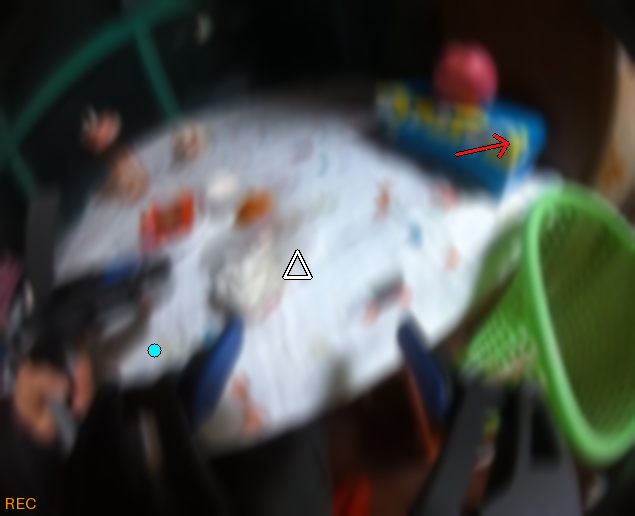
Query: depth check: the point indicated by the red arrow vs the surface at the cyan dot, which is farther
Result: the surface at the cyan dot
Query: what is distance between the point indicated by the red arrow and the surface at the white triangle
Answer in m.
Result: 0.249 m
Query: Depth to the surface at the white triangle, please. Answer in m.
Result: 0.235 m
